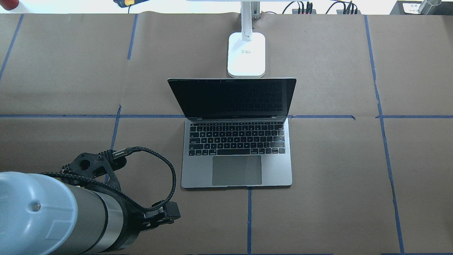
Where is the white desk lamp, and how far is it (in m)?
(246, 49), 0.961 m
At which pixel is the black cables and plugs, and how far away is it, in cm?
(349, 8), 113.3 cm
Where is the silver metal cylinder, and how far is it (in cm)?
(426, 6), 107.7 cm
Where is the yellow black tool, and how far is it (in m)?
(123, 4), 1.191 m
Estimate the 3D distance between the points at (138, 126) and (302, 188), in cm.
51.7
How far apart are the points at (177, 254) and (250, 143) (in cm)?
35.5
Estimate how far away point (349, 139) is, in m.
0.873
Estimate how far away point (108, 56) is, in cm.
97.3
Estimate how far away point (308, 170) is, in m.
0.840
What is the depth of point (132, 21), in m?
1.023
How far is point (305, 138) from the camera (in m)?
0.877
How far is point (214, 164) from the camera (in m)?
0.834
